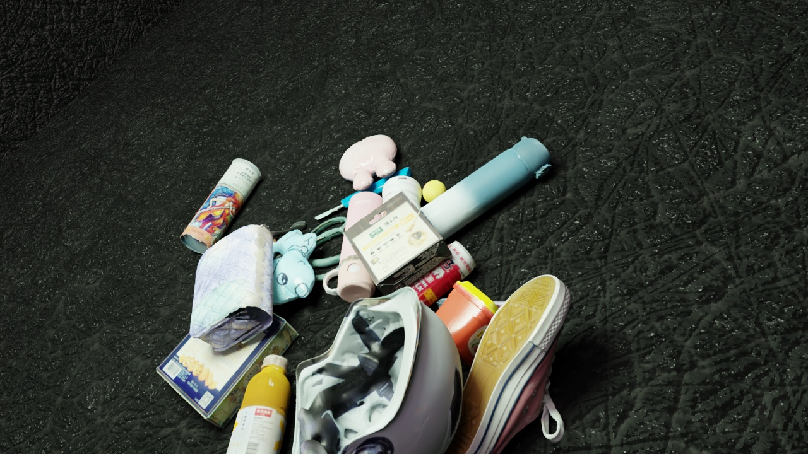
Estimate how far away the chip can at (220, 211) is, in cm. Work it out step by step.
Opposite edges: (252, 162), (190, 250)
Real span across the line of sight ≈ 22.6 cm
Span in the image = √((252 - 190)² + (250 - 162)²) = 108 px
Focal length ≈ 580 px
Depth = focal length · real span / span in the image = 580 · 22.6 / 108 = 121.4 cm
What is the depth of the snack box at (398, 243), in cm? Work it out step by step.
Opposite edges: (372, 210), (420, 278)
Real span across the line of sight ≈ 12.2 cm
Span in the image = √((420 - 372)² + (278 - 210)²) = 83 px
Depth = focal length · real span / span in the image = 580 · 12.2 / 83 = 85.3 cm
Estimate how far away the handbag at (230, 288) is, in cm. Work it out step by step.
Opposite edges: (231, 233), (230, 347)
Real span across the line of sight ≈ 18.5 cm
Span in the image = √((231 - 230)² + (347 - 233)²) = 114 px
Depth = focal length · real span / span in the image = 580 · 18.5 / 114 = 94.1 cm
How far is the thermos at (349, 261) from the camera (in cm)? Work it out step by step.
Opposite edges: (379, 195), (343, 300)
Real span across the line of sight ≈ 18.3 cm
Span in the image = √((379 - 343)² + (300 - 195)²) = 111 px
Depth = focal length · real span / span in the image = 580 · 18.3 / 111 = 95.6 cm
